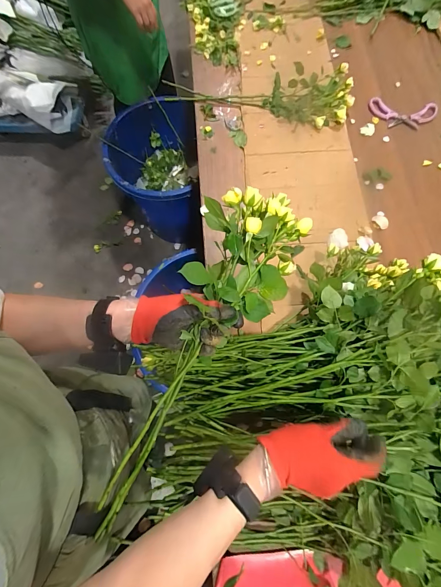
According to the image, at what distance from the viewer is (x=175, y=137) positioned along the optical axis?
1334 mm

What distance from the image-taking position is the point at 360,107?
0.846m

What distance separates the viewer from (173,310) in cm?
38.7

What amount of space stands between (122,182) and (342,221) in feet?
2.620

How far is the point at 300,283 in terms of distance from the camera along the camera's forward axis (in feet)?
2.252

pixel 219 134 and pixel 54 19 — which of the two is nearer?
pixel 219 134

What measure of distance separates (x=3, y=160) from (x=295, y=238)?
208.6 cm

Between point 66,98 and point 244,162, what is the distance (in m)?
1.381

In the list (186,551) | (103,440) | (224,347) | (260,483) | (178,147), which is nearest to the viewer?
(186,551)

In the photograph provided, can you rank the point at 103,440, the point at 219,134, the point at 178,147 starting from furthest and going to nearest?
the point at 178,147 > the point at 219,134 > the point at 103,440

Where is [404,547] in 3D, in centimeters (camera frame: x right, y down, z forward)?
(23.5, 32.5, 36.4)

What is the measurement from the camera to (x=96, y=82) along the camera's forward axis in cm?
158.4

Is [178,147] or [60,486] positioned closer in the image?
[60,486]

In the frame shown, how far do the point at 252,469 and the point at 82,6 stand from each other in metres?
1.610

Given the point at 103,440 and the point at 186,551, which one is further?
the point at 103,440

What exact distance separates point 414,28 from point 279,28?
0.444 metres

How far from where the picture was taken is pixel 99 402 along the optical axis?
48.2 centimetres

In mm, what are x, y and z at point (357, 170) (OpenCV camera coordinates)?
(383, -346, 800)

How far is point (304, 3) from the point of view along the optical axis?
974 millimetres

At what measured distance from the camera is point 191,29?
97.4 cm

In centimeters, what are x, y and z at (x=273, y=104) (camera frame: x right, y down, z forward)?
(15.6, -56.2, 84.7)

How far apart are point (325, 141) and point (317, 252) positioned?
350 millimetres

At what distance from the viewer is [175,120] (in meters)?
1.263
